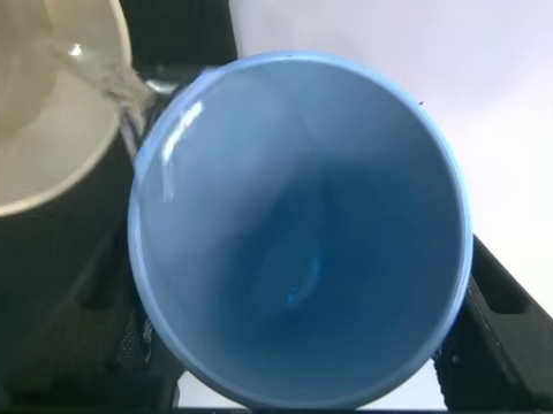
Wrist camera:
Input: From the camera's point of view, is the point at (378, 35) more than 10 centimeters away? Write 1 for yes and 0 for no.
Output: 1
Input: The point at (461, 64) — depth?
Output: About 34.5 centimeters.
Input: closer one? the point at (540, 222) / the point at (309, 37)
Output: The point at (309, 37).
Input: dist the point at (513, 93) to the point at (540, 222)?
Output: About 13.7 centimeters.
